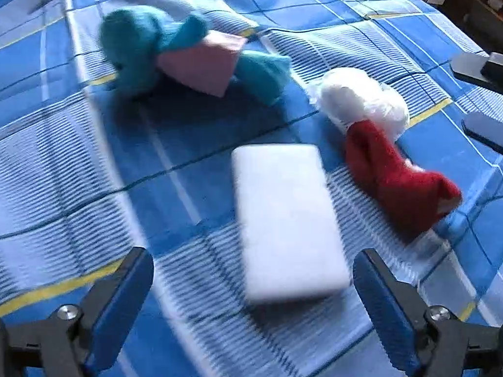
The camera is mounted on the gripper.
the red sock depth value	169 mm
grip width for the white foam block	56 mm
depth to the white foam block	162 mm
